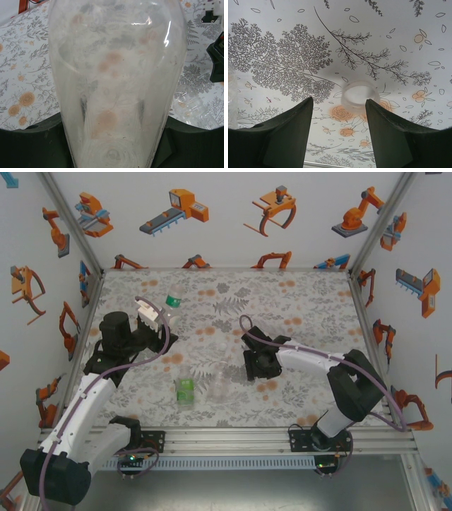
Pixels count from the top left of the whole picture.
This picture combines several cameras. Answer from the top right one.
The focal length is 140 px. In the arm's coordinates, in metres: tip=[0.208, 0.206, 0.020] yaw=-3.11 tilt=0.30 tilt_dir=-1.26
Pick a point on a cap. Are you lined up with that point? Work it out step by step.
Cap: pixel (360, 95)
Spot straight below the gripper: (339, 94)
Offset right in the picture ~ 0.024 m
Offset up in the picture ~ 0.000 m
Picture right, in the arm's axes = (cos(yaw), sin(yaw)) = (cos(-3.11), sin(-3.11)) = (-1.000, -0.032)
Picture up, in the arm's axes = (-sin(yaw), cos(yaw)) = (0.032, -1.000)
Move = offset right * picture right + offset up * picture up = 0.024 * (-1.000, -0.032) + 0.000 * (0.032, -1.000) = (-0.024, -0.001) m
Target = tip + move = (0.208, 0.206) + (-0.024, -0.001) = (0.184, 0.205) m
Length of the move = sqrt((-0.024)**2 + (-0.001)**2) = 0.024 m
Lined up (within 0.02 m)? 0.024 >= 0.02, so no
